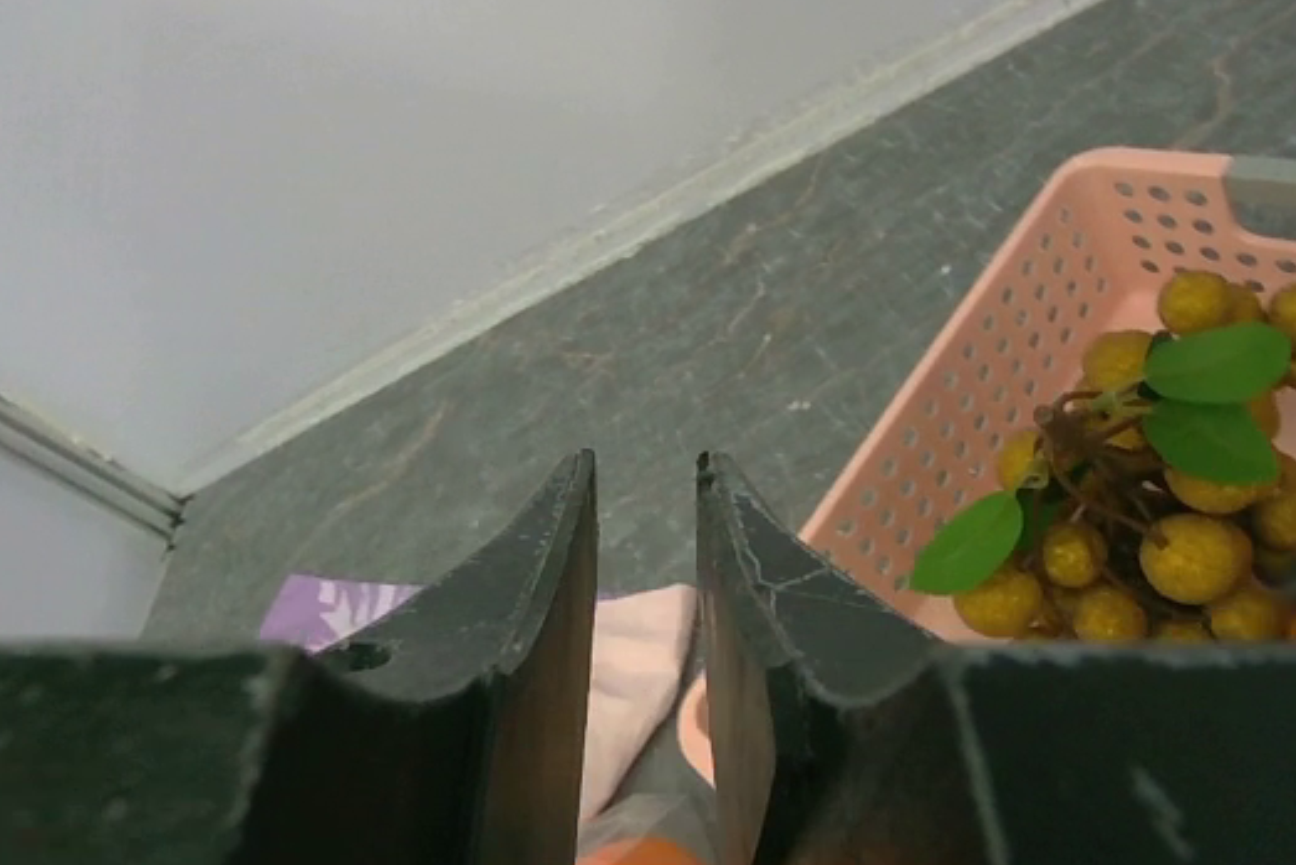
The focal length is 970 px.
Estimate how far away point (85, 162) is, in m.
0.698
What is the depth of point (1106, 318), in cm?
43.3
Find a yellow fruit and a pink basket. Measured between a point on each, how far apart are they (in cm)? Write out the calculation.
Yellow fruit: at (1193, 556), depth ≈ 29.3 cm
Pink basket: at (1128, 216), depth ≈ 40.1 cm
Gap across the image ≈ 12.3 cm
Depth gap = 40.1 - 29.3 = 10.8 cm
Straight-line distance = sqrt(gap across the image^2 + depth gap^2) = sqrt(12.3^2 + 10.8^2) = 16.4 cm
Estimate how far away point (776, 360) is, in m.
0.562
